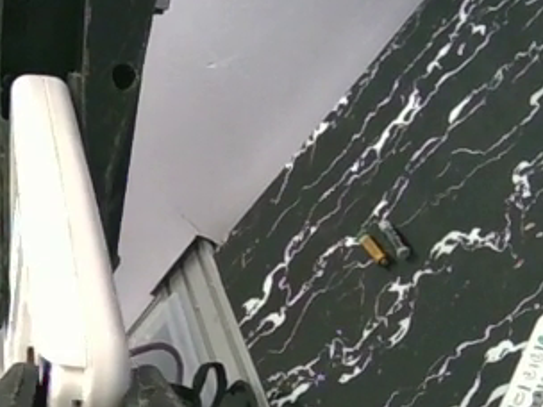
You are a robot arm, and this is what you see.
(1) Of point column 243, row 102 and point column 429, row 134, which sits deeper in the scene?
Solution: point column 243, row 102
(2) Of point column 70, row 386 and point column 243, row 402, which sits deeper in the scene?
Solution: point column 243, row 402
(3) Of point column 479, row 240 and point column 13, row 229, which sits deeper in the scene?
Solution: point column 479, row 240
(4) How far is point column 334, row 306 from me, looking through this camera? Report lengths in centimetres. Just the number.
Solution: 68.7
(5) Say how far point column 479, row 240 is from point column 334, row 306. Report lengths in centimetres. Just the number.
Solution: 13.9
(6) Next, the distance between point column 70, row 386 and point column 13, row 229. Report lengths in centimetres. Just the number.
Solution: 7.2
